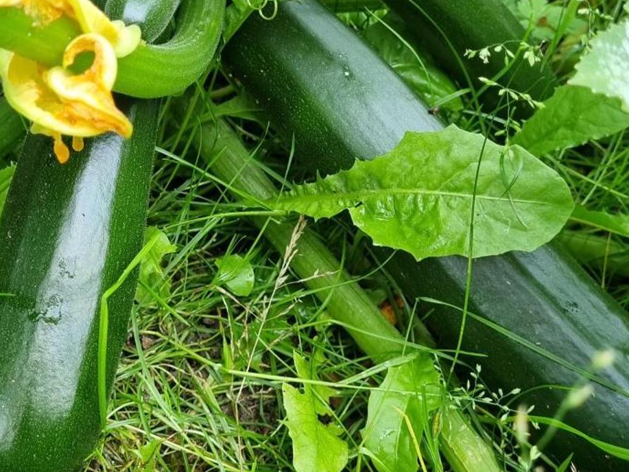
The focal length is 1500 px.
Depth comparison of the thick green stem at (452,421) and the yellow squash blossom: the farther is the thick green stem.
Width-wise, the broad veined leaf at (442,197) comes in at 5.5 cm.
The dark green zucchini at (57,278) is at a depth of 60.0 cm.
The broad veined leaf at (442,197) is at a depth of 65.9 cm.
